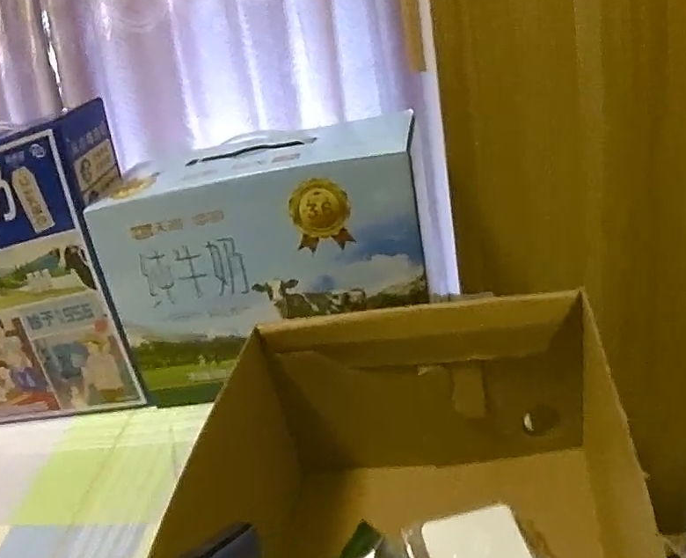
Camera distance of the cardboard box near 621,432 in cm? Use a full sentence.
The distance between the camera and the cardboard box near 621,432 comes out to 26.9 centimetres.
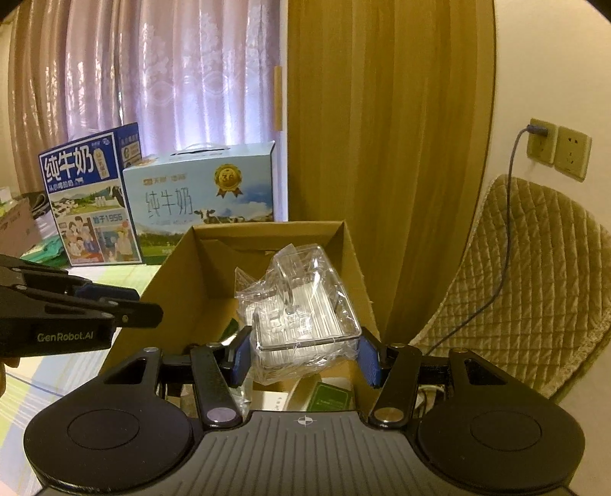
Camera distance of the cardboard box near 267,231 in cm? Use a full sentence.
The distance between the camera and the cardboard box near 267,231 comes out to 36.5 centimetres.
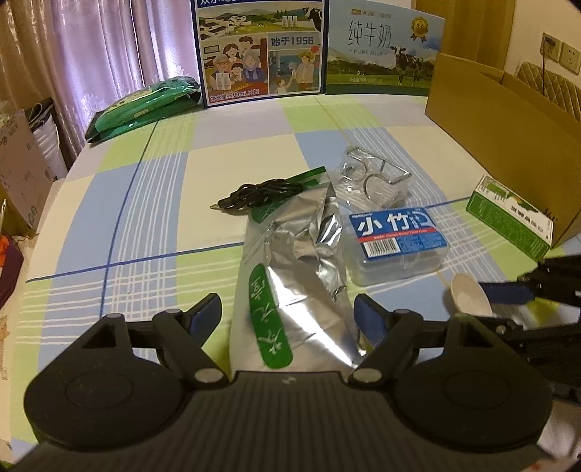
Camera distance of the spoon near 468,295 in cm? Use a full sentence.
The distance between the camera and the spoon near 468,295 comes out to 17.0 centimetres.
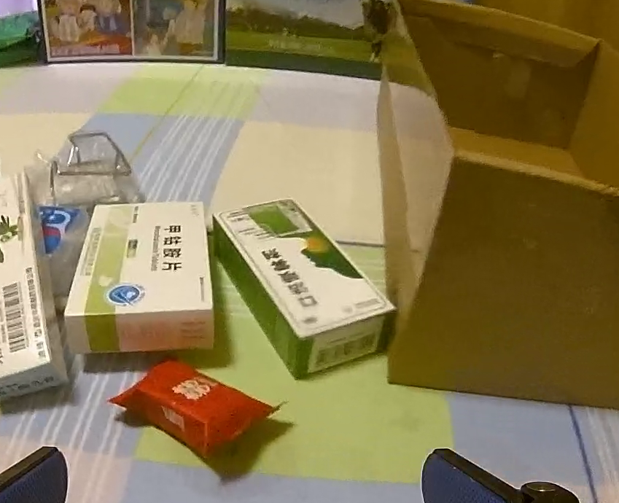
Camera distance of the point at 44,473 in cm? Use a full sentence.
The distance between the camera and the point at 44,473 comes out to 10.2 centimetres.
